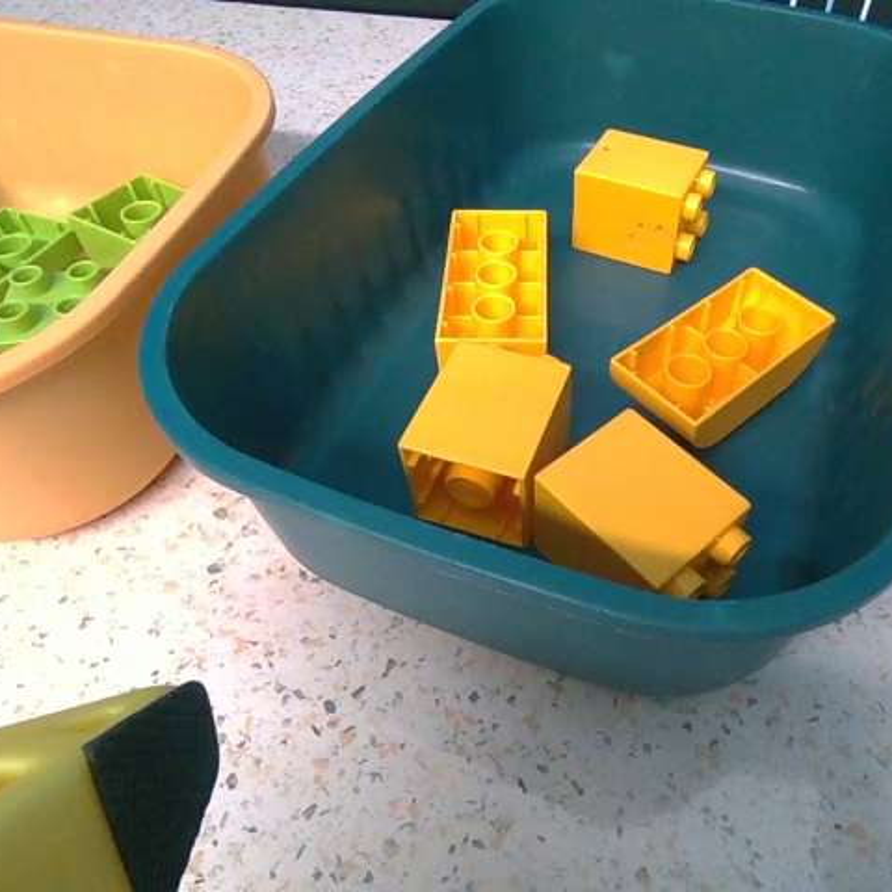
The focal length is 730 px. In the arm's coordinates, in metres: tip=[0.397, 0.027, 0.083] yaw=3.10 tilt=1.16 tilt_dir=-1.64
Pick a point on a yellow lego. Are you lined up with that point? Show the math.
Yellow lego: at (640, 186)
Spot straight below the gripper: (551, 849)
Offset right in the image ≈ 0.028 m
Offset up in the image ≈ 0.186 m
Image right, in the arm's axes = (cos(yaw), sin(yaw)) = (cos(3.10), sin(3.10)) = (-0.999, 0.042)
Image up, in the arm's axes = (-sin(yaw), cos(yaw)) = (-0.042, -0.999)
Move = offset right × image right + offset up × image up = 0.028 × (-0.999, 0.042) + 0.186 × (-0.042, -0.999) = (-0.036, -0.185) m
New position = tip + move = (0.397, 0.027) + (-0.036, -0.185) = (0.361, -0.158) m
Length of the move = √((-0.036)² + (-0.185)²) = 0.188 m
Lined up (within 0.02 m)? 0.188 ≥ 0.02, so no
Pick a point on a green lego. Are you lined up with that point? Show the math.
Green lego: at (112, 223)
Spot straight below the gripper: (551, 849)
Offset right in the image ≈ -0.150 m
Offset up in the image ≈ 0.185 m
Image right, in the arm's axes = (cos(yaw), sin(yaw)) = (cos(3.10), sin(3.10)) = (-0.999, 0.042)
Image up, in the arm's axes = (-sin(yaw), cos(yaw)) = (-0.042, -0.999)
Move = offset right × image right + offset up × image up = -0.150 × (-0.999, 0.042) + 0.185 × (-0.042, -0.999) = (0.142, -0.191) m
New position = tip + move = (0.397, 0.027) + (0.142, -0.191) = (0.539, -0.164) m
Length of the move = √(0.142² + (-0.191)²) = 0.238 m
Lined up (within 0.02 m)? 0.238 ≥ 0.02, so no
